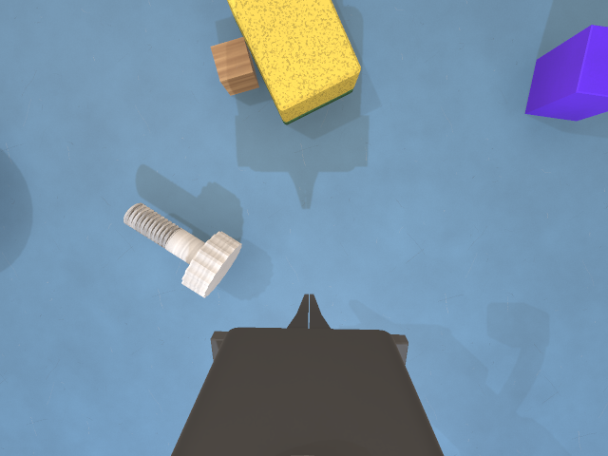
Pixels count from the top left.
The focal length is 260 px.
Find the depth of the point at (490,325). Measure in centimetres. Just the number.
22.4
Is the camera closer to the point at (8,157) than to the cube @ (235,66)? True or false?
False.
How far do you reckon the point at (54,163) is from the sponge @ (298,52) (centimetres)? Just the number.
22.1
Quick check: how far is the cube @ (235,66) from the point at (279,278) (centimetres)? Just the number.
16.6
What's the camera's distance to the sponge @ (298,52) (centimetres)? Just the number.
17.4
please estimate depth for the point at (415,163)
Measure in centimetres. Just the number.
21.3
